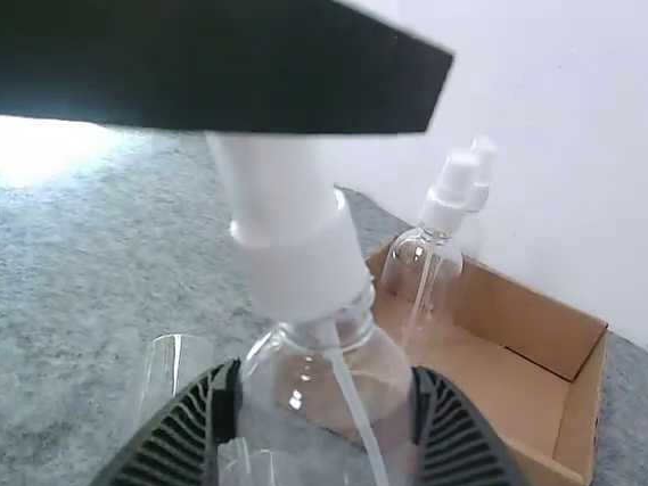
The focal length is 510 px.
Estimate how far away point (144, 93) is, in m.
0.05
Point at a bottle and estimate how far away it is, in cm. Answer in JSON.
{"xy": [424, 262], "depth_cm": 28.5}
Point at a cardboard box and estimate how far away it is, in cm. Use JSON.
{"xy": [523, 353], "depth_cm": 37.6}
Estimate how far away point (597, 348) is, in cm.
34.1
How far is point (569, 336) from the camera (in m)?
0.35
